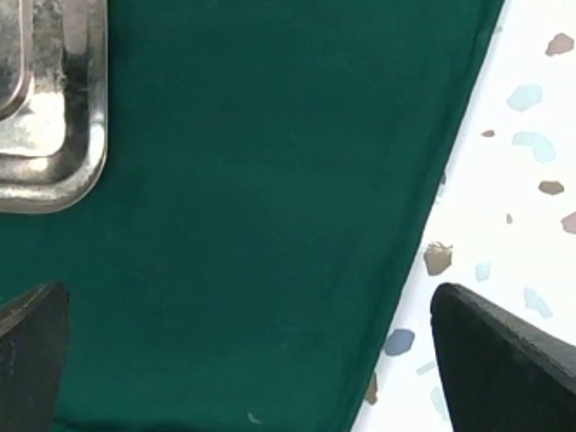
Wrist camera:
Prompt: Quick sanity check: point 283,174 more than 60 centimeters out from the camera? Write 1 for yes and 0 for no.
Response: 0

Prompt: Which is the far one, point 203,247 or point 500,375?
Response: point 203,247

Prompt: If you stretched a string from point 283,174 straight to point 510,7, how long would it be?
Response: roughly 11.2 centimeters

Prompt: Need depth of point 335,151 from the camera.
Response: roughly 28.8 centimeters

Prompt: How much distance separates the camera from point 498,32?
Response: roughly 27.6 centimeters

Prompt: If you measured straight from point 203,247 to point 254,340 with a ruler, what would you get?
Response: roughly 5.0 centimeters

Prompt: In this image, is point 254,340 over 20 centimeters away from the camera? Write 1 for yes and 0 for no.
Response: 1

